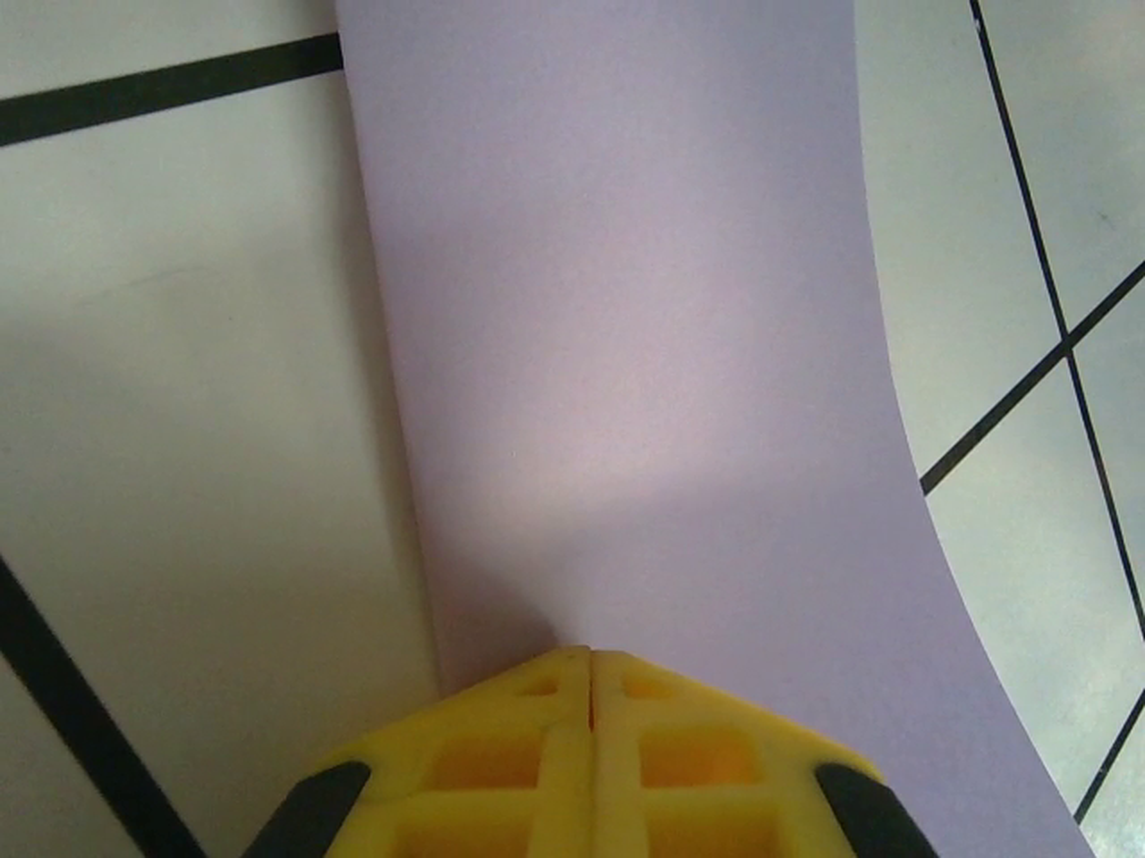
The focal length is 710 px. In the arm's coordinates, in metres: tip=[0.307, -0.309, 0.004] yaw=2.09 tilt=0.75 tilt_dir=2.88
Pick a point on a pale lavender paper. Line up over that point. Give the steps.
Pale lavender paper: at (662, 469)
Going straight down, the gripper lands at: (574, 688)
Offset right in the image ≈ 0.015 m
Offset up in the image ≈ 0.030 m
Image right, in the arm's axes = (cos(yaw), sin(yaw)) = (cos(2.09), sin(2.09)) = (-0.496, 0.868)
Image up, in the arm's axes = (-sin(yaw), cos(yaw)) = (-0.868, -0.496)
Move = offset right × image right + offset up × image up = 0.015 × (-0.496, 0.868) + 0.030 × (-0.868, -0.496) = (-0.033, -0.002) m
Target = tip + move = (0.307, -0.309) + (-0.033, -0.002) = (0.274, -0.311) m
Length of the move = √((-0.033)² + (-0.002)²) = 0.033 m
Lined up before moving (within 0.02 m)? 0.033 ≥ 0.02, so no
